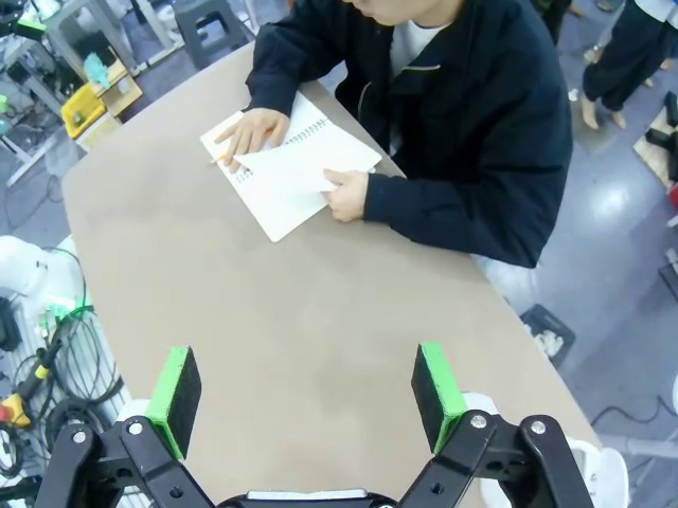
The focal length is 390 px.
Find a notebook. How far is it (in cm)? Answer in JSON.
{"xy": [281, 185], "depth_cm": 64.1}
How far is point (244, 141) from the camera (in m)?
0.641
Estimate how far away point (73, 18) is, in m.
1.530
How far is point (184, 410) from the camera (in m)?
0.108
